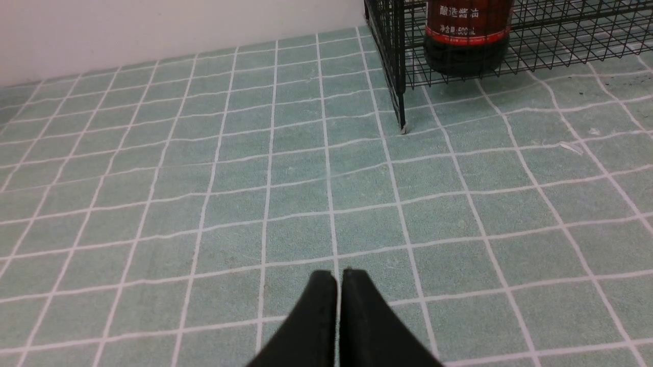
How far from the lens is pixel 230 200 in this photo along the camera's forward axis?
0.341 m

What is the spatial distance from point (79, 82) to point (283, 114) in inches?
10.34

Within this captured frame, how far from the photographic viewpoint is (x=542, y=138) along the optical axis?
0.347 m

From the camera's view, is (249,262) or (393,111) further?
(393,111)

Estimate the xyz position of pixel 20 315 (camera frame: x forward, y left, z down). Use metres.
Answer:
(0.282, 0.188, 0.077)

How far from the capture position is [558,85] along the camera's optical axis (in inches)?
15.56

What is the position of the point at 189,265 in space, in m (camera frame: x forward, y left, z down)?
(0.298, 0.090, 0.049)

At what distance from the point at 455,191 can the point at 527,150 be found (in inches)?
2.72

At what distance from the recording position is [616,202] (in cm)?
29.4

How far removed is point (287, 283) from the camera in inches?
10.96

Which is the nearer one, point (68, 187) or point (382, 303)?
point (382, 303)

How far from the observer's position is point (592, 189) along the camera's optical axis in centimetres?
30.4

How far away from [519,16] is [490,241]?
0.324 m

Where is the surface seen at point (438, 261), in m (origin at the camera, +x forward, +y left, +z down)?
(0.277, -0.066, 0.044)

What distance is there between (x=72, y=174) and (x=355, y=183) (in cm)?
23.9

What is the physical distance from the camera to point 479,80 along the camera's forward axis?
0.416 meters

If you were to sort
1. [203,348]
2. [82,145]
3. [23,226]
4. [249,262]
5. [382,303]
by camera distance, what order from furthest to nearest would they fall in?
[82,145], [23,226], [249,262], [203,348], [382,303]

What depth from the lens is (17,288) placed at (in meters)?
0.298

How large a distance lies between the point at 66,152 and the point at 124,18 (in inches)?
7.22

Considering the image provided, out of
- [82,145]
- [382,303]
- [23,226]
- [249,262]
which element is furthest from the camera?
[82,145]

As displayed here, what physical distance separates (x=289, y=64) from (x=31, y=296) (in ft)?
1.043

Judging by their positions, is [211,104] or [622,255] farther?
[211,104]

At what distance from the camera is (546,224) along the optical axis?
28.7 centimetres
